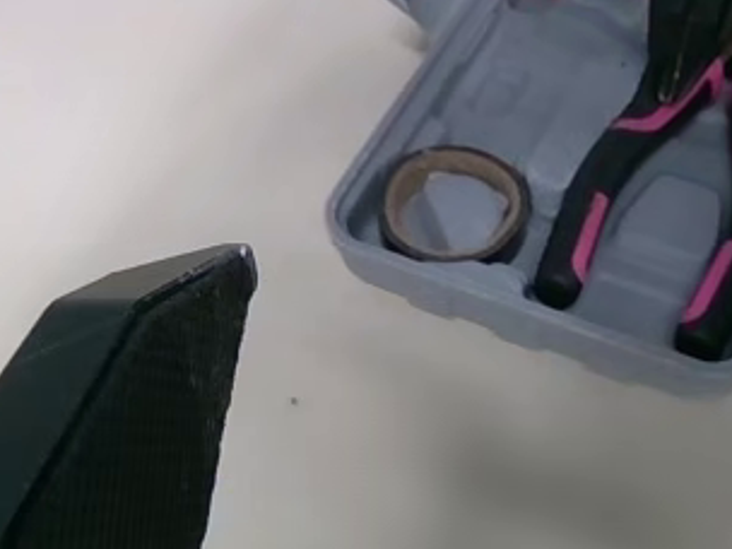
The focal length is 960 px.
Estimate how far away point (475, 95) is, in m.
0.293
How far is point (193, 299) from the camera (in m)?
0.085
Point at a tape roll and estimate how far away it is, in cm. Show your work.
Position in the image: (449, 157)
Edge pixels: (384, 204), (528, 204)
Size in the image = 528 - 384 = 144 px
True size ≈ 4.0 cm
Distance from the camera = focal length · true size / size in the image = 960 · 4.0 / 144 = 26.7 cm
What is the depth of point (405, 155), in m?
0.276
